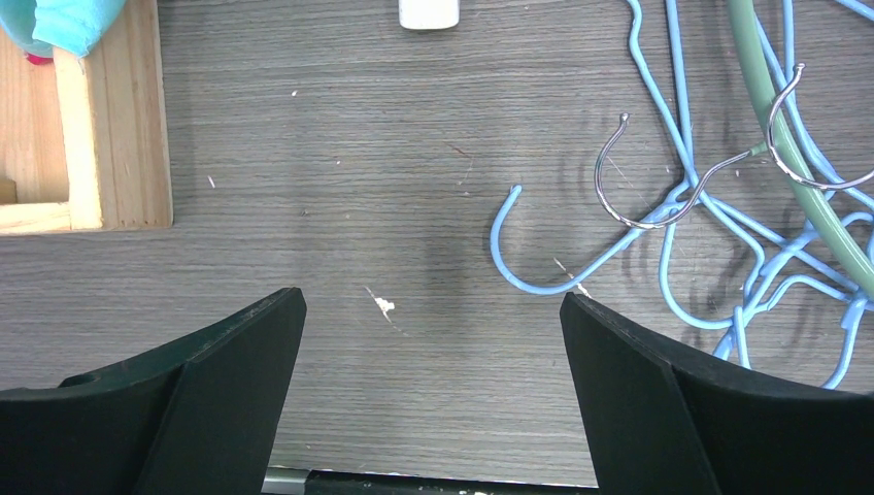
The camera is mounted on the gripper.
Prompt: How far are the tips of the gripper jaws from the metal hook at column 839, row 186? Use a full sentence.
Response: The gap from the gripper tips to the metal hook at column 839, row 186 is around 18.9 cm.

